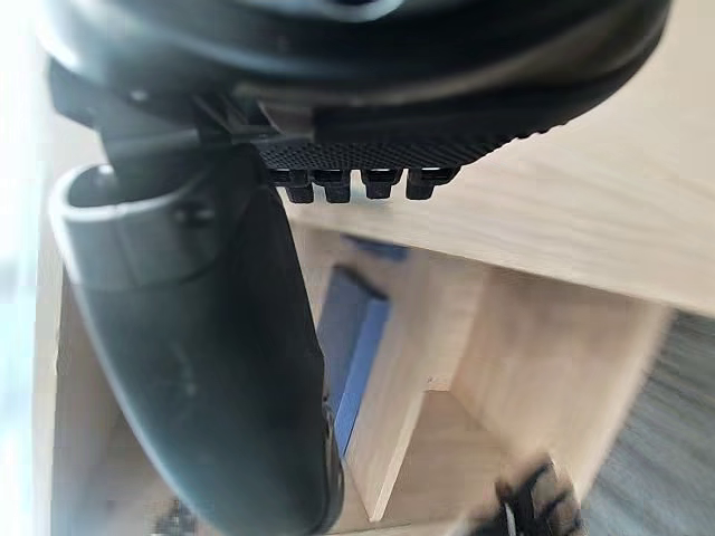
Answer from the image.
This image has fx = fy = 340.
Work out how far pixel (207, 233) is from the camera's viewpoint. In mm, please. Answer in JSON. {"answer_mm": 47}
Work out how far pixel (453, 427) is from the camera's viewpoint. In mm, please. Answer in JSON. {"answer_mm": 741}
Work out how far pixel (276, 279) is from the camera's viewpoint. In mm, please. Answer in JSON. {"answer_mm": 58}
